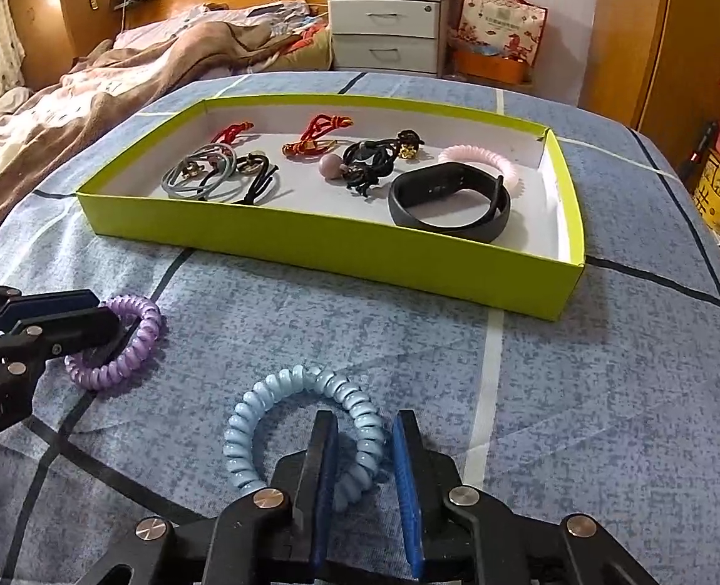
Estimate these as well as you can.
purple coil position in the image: [138, 339]
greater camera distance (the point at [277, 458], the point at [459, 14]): The point at [459, 14]
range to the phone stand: Phone stand not found
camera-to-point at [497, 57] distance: 125.9 centimetres
